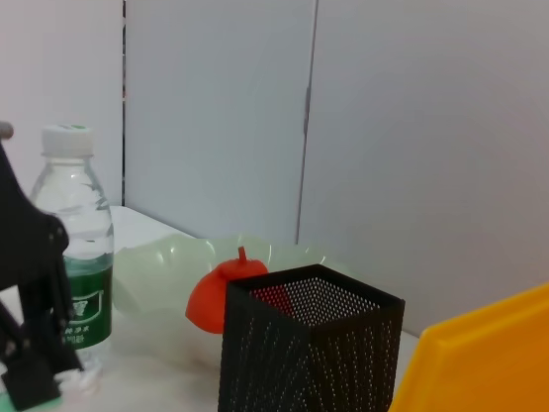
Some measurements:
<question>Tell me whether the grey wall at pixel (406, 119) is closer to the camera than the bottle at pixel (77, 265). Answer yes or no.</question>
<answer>No</answer>
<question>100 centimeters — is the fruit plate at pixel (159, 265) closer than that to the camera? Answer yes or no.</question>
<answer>Yes</answer>
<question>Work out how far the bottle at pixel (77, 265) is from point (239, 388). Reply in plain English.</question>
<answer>Measured in 3D, the distance from the bottle at pixel (77, 265) to point (239, 388) is 14.8 centimeters.</answer>
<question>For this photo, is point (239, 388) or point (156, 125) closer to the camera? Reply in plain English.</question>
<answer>Looking at point (239, 388) and point (156, 125), what sits nearer the lens is point (239, 388).</answer>
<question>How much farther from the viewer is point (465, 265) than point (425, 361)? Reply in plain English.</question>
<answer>How much farther point (465, 265) is than point (425, 361) from the camera: 24.3 centimeters.</answer>
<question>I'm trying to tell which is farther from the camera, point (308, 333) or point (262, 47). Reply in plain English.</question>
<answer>When point (308, 333) and point (262, 47) are compared by camera distance, the farther is point (262, 47).</answer>
